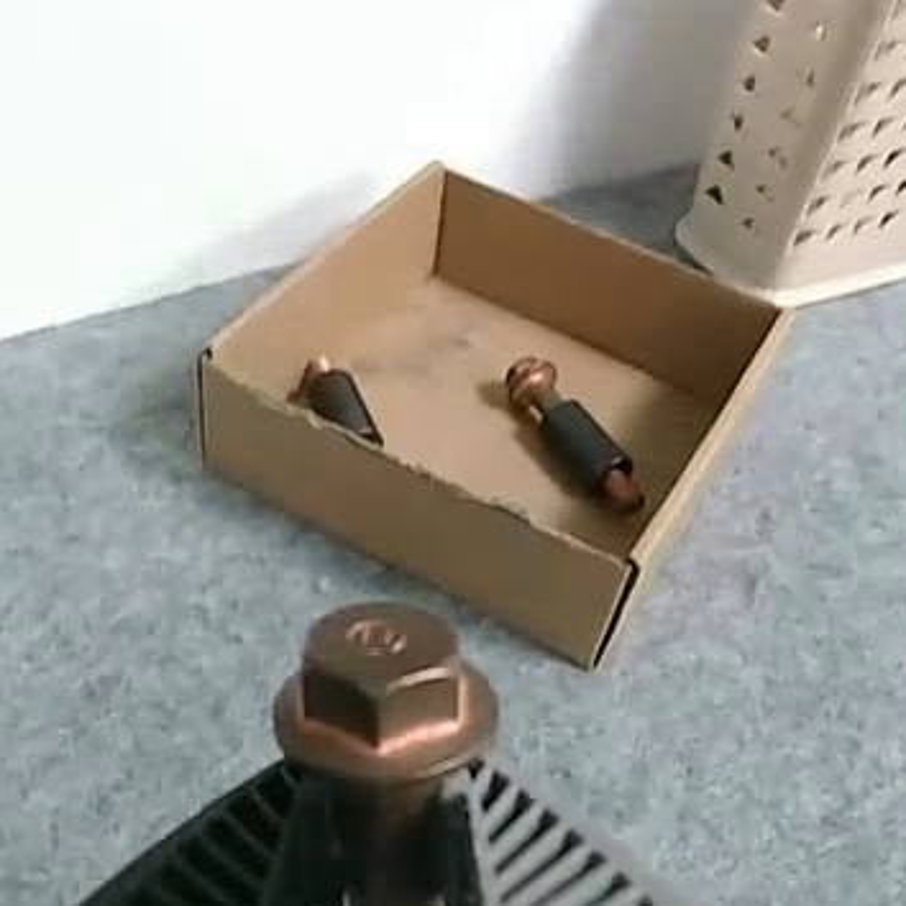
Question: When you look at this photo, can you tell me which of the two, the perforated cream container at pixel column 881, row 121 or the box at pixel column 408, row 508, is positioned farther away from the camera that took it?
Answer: the perforated cream container

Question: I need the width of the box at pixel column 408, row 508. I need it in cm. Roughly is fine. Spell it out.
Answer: fifteen centimetres

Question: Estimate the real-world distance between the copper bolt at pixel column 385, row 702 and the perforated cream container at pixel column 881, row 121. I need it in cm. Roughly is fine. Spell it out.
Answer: forty-four centimetres

